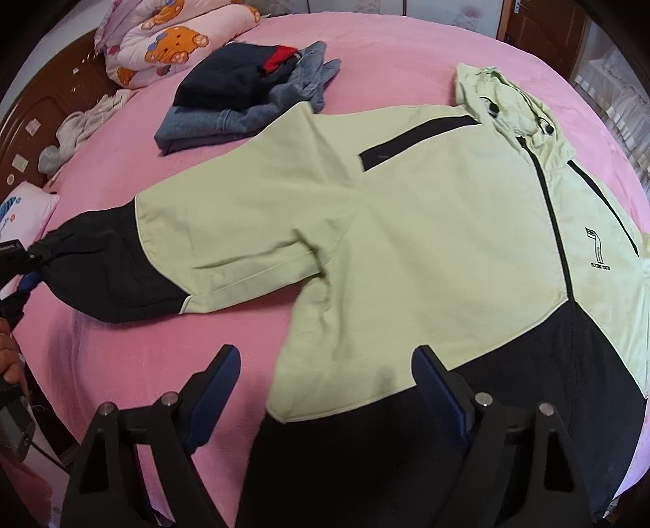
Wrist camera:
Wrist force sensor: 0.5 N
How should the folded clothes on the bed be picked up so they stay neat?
Lift the stack from underneath, keeping it level.
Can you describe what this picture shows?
A pale green and black zip-up jacket is spread out on a pink-covered bed, with a small stack of folded clothes behind it and black gripper jaws at the bottom edge.
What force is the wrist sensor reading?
0.5 N
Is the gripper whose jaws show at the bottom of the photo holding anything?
No, its jaws are open with nothing gripped between them.
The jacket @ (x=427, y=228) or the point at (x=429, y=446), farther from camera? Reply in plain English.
the jacket @ (x=427, y=228)
